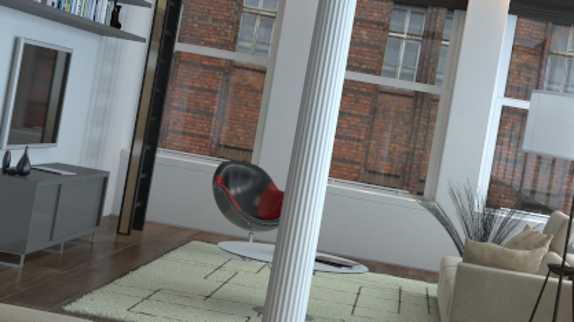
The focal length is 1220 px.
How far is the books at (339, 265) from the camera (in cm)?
813.1
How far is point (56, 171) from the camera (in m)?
9.308
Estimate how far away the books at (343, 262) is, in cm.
815.1
